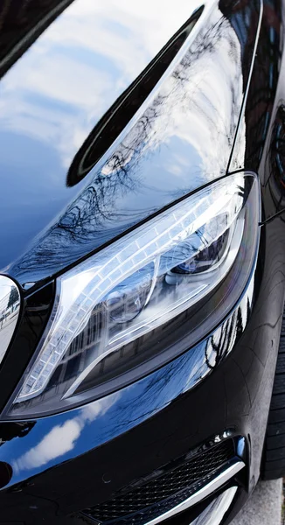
Q: Please tell me the depth of the headlight lens as seen from the camera. Answer in a sentence.
A: I'd estimate 1.62 m.
